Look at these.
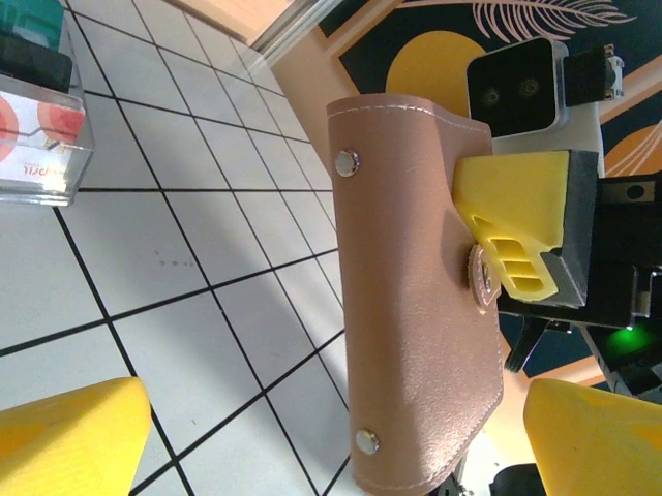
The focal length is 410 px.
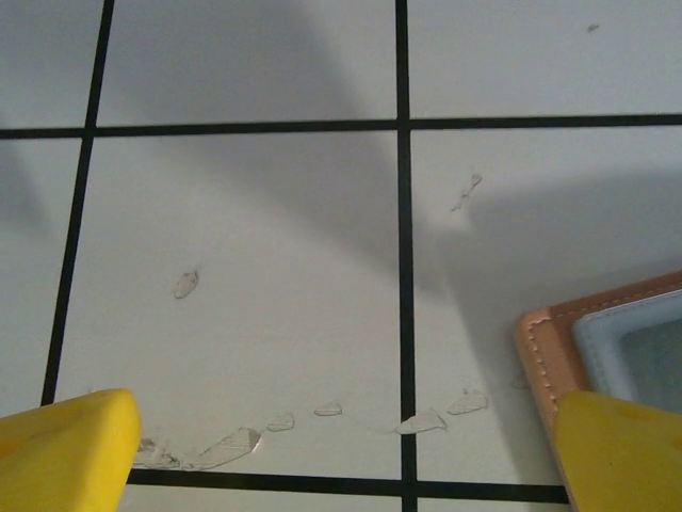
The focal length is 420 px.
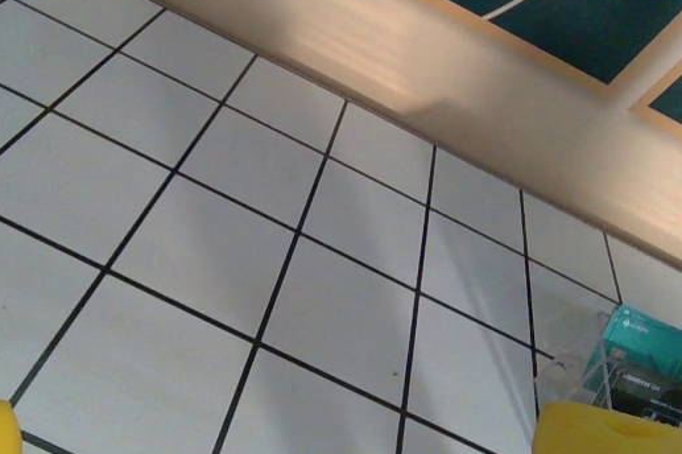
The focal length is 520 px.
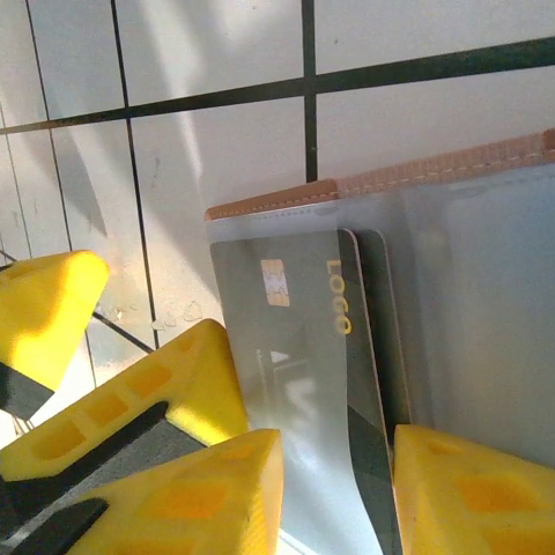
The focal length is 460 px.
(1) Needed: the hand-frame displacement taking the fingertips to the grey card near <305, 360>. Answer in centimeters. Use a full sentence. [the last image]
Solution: Reaching the grey card near <305, 360> means the fingers travel 0.7 cm to the left, 1.0 cm up and 1.7 cm forward.
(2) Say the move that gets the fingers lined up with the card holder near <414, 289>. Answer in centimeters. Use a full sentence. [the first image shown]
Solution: Before approaching the card holder near <414, 289>, the arm must first move 2.1 cm to the right and 1.4 cm up.
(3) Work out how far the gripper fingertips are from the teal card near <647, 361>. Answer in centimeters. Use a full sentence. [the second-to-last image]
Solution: The separation between the fingertips and the teal card near <647, 361> measures 35.1 cm.
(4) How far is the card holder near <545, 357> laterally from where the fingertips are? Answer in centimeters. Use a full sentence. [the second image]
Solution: To be in line with the card holder near <545, 357>, the fingertips should slide 5.2 cm to the right.
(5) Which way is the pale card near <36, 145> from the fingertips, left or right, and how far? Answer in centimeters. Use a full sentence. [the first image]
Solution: The side-to-side move that centers the gripper on the pale card near <36, 145> is 18.2 cm to the left.
